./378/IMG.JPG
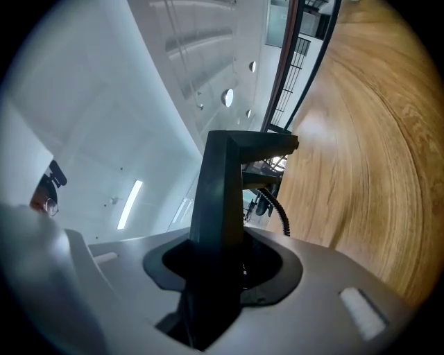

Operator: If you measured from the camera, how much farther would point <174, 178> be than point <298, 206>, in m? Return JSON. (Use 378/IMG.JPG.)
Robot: {"answer_m": 2.93}
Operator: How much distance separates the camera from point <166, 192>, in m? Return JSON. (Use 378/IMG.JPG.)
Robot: {"answer_m": 3.18}
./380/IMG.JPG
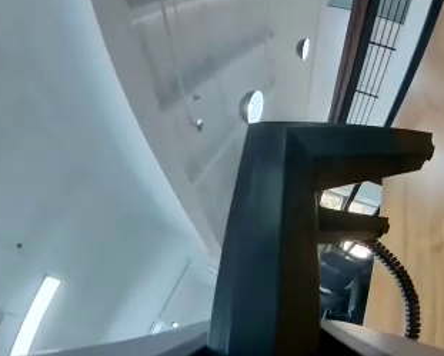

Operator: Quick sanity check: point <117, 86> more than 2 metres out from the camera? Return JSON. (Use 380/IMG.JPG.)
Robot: {"answer": false}
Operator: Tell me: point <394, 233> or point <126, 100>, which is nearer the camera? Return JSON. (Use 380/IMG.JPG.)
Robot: {"answer": "point <394, 233>"}
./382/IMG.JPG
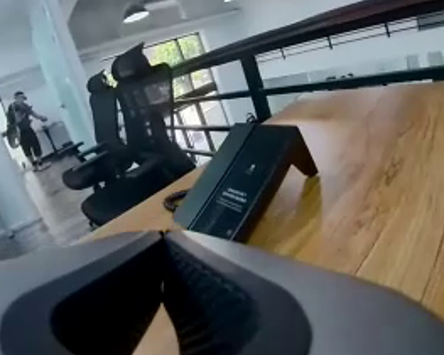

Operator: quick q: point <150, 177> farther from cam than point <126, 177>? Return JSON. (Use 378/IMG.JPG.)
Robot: {"answer": true}
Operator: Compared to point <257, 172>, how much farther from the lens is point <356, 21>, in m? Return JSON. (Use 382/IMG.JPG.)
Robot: {"answer_m": 0.28}
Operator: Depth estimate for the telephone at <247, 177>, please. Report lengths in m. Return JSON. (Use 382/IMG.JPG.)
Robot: {"answer_m": 0.35}
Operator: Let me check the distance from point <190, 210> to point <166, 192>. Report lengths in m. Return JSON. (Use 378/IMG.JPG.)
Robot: {"answer_m": 1.00}
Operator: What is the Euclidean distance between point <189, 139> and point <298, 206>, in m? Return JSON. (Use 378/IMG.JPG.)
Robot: {"answer_m": 2.27}
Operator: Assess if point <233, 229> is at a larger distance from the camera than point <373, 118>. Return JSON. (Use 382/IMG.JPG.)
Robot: {"answer": false}
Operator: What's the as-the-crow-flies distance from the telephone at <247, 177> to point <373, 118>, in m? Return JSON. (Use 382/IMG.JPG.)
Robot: {"answer_m": 0.35}
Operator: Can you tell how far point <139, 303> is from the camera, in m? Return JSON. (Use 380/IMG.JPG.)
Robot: {"answer_m": 2.74}
